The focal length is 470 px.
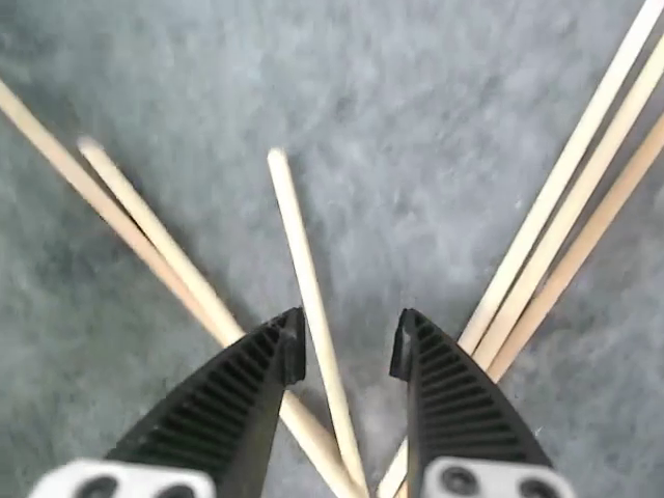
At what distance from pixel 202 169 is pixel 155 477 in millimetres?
101

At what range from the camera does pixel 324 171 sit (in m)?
0.152

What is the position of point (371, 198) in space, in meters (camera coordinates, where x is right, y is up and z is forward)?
(0.010, 0.016, 0.152)

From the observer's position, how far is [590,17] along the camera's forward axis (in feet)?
0.488

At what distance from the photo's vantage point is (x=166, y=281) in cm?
14.8

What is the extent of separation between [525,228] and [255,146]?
0.090m

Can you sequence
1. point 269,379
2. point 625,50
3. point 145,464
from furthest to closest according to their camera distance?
point 625,50
point 269,379
point 145,464

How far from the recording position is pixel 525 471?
75 mm

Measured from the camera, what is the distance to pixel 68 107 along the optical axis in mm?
151

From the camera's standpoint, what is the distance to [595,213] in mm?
149

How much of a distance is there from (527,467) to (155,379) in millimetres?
121

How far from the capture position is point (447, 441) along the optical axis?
0.085 meters

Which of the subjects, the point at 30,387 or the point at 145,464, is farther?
the point at 30,387

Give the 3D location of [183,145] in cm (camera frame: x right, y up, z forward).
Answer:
(-5.1, 3.3, 15.2)

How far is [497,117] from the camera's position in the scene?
150mm

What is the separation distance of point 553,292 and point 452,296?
0.031 m

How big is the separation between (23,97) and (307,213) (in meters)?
0.099

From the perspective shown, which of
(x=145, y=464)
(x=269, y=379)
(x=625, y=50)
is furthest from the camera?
(x=625, y=50)

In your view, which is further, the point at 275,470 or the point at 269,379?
the point at 275,470

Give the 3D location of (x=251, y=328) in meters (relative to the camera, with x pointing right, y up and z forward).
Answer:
(-0.030, -0.026, 0.154)

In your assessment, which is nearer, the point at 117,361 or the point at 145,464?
the point at 145,464

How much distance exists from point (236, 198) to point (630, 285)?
0.431ft

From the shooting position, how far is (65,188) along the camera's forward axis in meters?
0.152
